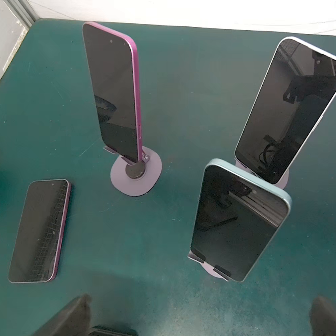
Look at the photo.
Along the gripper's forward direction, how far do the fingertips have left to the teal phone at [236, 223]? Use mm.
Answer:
104 mm.
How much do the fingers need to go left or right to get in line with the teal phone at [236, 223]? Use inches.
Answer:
Right: 1.4 in.
